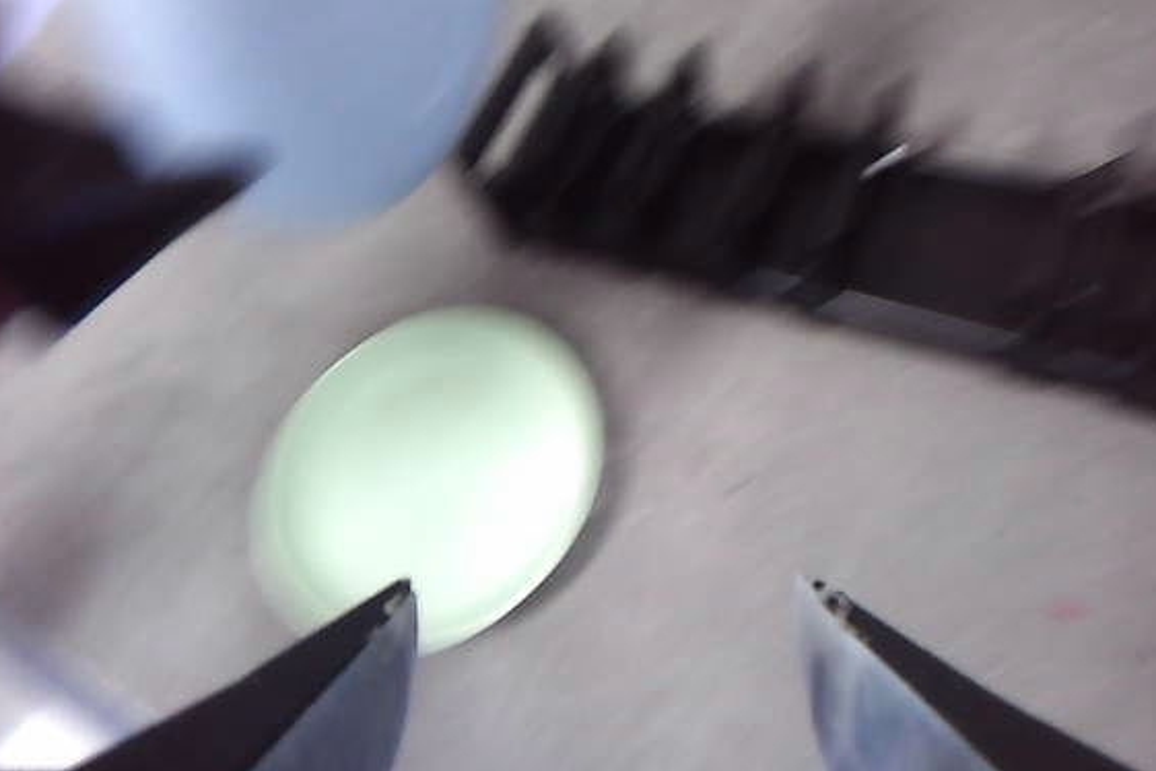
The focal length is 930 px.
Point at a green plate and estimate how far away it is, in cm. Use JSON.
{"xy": [433, 468], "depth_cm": 53.5}
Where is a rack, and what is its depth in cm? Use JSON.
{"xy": [876, 221], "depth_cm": 51.3}
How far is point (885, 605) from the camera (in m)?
0.438
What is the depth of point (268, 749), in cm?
8.4
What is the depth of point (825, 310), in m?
0.495
